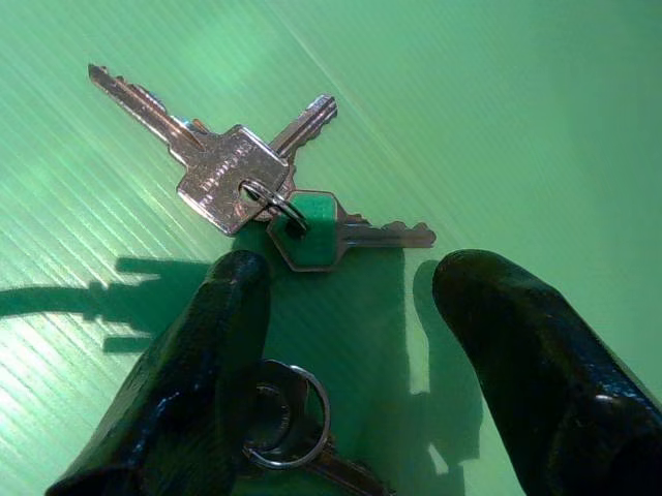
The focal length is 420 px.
### How far from the surface at x=564, y=370 is the surface at x=23, y=361? Measure in centimetres. Roughly is fine.
11 cm

### How far from the surface at x=220, y=107 is the surface at x=336, y=84? Measure in centimetres. Roughly is fine.
4 cm

### How far from the surface at x=229, y=249 is the surface at x=417, y=266? Measure in centimetres. Roughly is fine.
6 cm

### Say the depth of the surface at x=417, y=266. Measure in centimetres. Roughly is fine.
13 cm

### Estimate the distance between the camera and the surface at x=23, y=361. Measure in centimetres. Roughly is fine.
10 cm

### Which one is deeper in the image, the surface at x=564, y=370 or the surface at x=220, y=107?
the surface at x=220, y=107

### Is the surface at x=336, y=84 at a shallower depth than the surface at x=229, y=249? Reply YES or NO.
NO

### Looking at this photo, what's the depth of the surface at x=378, y=196? Measure in centimetres. Roughly is fine.
13 cm

